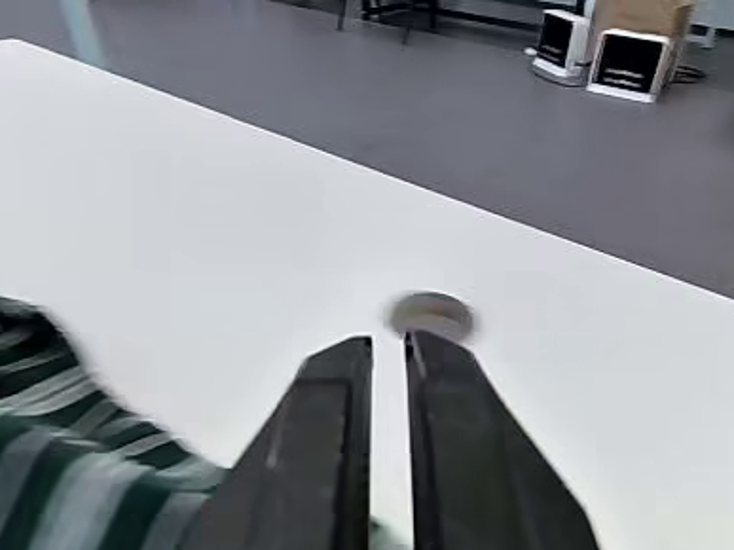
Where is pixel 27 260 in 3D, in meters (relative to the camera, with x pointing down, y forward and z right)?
(-0.008, 0.354, -0.198)

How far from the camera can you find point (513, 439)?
0.068 metres

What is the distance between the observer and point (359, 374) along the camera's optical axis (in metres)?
0.081

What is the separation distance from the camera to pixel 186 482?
0.665 ft

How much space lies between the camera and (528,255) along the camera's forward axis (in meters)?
0.363

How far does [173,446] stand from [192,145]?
1.045 ft

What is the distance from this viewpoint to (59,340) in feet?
0.919

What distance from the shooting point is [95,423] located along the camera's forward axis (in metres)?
0.241

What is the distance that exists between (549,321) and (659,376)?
0.203 feet

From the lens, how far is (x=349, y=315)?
31.5cm

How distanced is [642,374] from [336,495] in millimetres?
261

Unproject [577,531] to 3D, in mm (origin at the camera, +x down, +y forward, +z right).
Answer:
(27, 59, 22)

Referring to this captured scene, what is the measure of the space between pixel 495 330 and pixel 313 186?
0.194m

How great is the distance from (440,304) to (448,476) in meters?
0.263

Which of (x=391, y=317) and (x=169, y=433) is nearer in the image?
(x=169, y=433)

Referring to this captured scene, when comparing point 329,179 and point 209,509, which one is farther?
point 329,179

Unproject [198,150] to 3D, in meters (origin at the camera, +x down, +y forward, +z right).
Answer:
(-0.101, 0.481, -0.136)

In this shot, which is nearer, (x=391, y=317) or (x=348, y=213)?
(x=391, y=317)

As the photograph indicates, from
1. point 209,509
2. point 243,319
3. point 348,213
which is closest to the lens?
point 209,509

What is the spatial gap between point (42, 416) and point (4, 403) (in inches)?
0.70

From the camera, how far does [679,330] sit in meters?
0.305

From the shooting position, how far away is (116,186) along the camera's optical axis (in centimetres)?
43.1

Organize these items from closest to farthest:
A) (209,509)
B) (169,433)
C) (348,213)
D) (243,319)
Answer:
(209,509), (169,433), (243,319), (348,213)
